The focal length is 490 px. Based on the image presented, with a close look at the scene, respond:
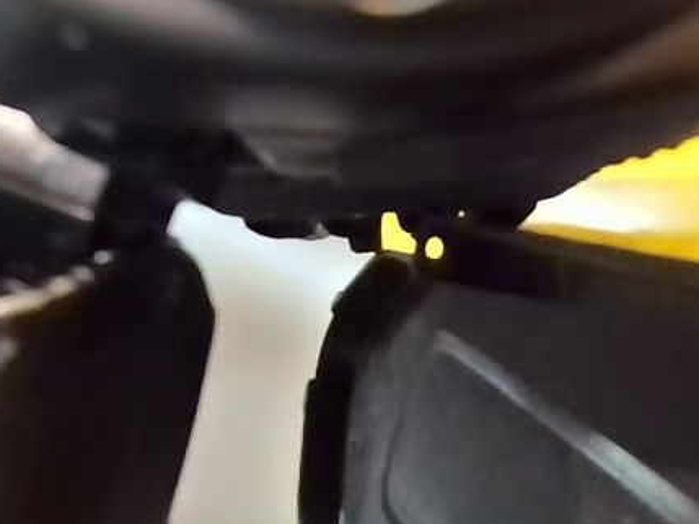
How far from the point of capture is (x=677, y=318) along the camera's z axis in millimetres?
65

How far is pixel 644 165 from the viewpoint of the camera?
15.6 cm

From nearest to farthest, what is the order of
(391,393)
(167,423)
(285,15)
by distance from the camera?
(285,15)
(167,423)
(391,393)

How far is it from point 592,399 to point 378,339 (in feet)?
0.159

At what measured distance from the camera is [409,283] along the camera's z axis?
0.348ft

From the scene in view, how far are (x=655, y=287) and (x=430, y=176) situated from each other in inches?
1.35

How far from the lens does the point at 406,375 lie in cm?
10.0

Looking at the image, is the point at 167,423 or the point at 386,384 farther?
the point at 386,384

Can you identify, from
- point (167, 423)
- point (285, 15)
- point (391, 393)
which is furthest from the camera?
point (391, 393)

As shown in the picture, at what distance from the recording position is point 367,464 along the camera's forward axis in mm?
103

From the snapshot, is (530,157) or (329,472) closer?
(530,157)

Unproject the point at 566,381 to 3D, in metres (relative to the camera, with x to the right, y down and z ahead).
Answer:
(0.033, 0.018, 0.074)

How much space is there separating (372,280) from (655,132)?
0.064 m

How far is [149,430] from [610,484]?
6.3 cm

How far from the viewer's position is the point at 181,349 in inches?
2.61

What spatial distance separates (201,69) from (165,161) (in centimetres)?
1.5

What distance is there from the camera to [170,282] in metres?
0.062

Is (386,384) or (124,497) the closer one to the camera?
(124,497)

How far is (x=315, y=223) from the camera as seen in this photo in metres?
0.099

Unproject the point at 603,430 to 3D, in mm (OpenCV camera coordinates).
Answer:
(36, 24, 68)

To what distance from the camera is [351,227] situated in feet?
0.352

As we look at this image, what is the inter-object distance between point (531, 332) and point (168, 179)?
0.195ft

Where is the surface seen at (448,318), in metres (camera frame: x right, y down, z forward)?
(0.019, 0.011, 0.095)
